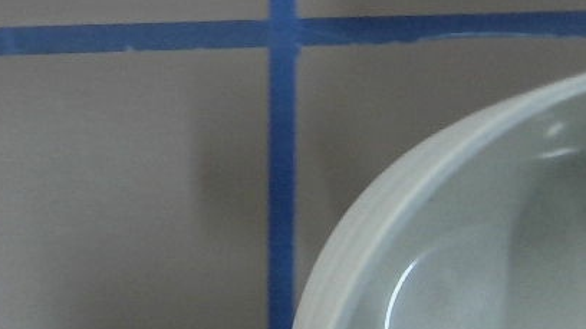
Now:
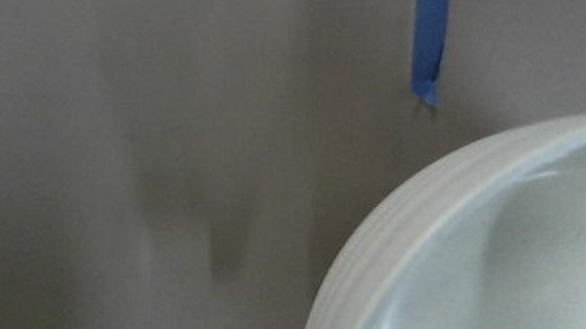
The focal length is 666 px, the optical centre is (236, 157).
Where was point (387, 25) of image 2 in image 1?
out of view
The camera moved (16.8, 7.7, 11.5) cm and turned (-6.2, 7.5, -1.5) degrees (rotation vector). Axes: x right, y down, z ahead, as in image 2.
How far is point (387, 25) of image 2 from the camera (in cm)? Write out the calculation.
Match in image 1: out of view, so can't triangulate
Depth by eye ≈ 18.8 cm
